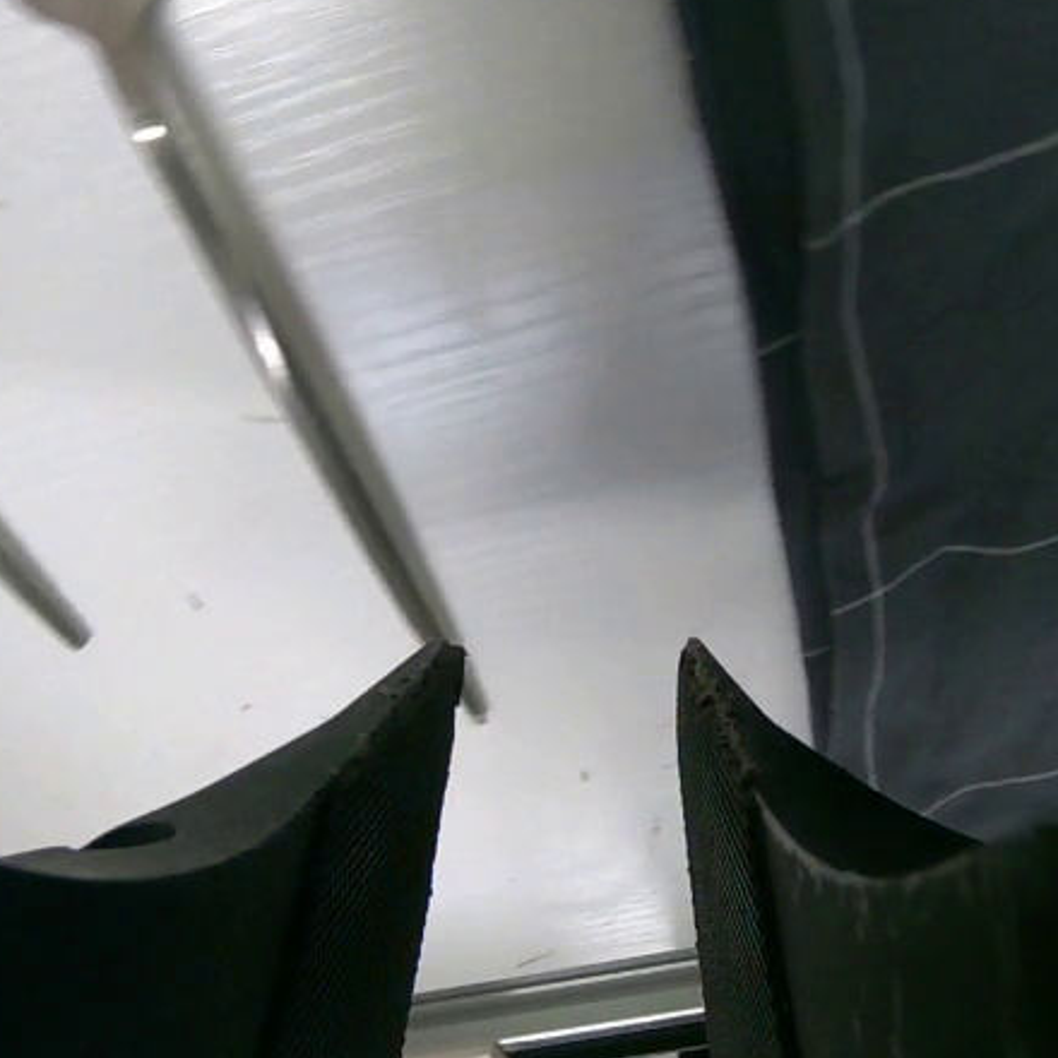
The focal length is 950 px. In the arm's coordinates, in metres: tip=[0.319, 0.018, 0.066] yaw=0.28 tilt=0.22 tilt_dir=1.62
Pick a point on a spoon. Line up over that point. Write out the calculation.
Spoon: pixel (109, 1)
Where the gripper would land: (557, 459)
Gap right in the image: about -0.063 m
Gap up in the image: about 0.084 m
Image right, in the arm's axes = (cos(yaw), sin(yaw)) = (cos(0.28), sin(0.28)) = (0.961, 0.276)
Image up, in the arm's axes = (-sin(yaw), cos(yaw)) = (-0.276, 0.961)
Move = gap right * image right + gap up * image up = -0.063 * (0.961, 0.276) + 0.084 * (-0.276, 0.961) = (-0.084, 0.063) m
New position = tip + move = (0.319, 0.018) + (-0.084, 0.063) = (0.235, 0.081) m
Length of the move = sqrt((-0.084)^2 + 0.063^2) = 0.105 m
Lined up to begin with (within 0.02 m)? 0.105 >= 0.02, so no
